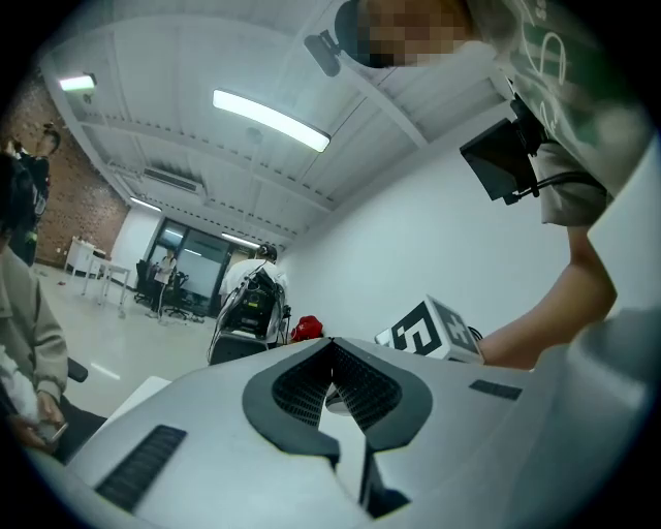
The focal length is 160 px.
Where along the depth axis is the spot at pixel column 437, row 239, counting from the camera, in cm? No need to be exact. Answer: roughly 91 centimeters
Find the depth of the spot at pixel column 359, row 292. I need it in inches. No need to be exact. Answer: roughly 54 inches
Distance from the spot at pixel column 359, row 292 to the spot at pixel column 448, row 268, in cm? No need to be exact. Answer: roughly 75 centimeters
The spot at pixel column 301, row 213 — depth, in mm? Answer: roughly 2655 millimeters
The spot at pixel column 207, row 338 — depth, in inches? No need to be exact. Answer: roughly 81 inches
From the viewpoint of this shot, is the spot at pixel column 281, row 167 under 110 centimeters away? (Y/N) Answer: N
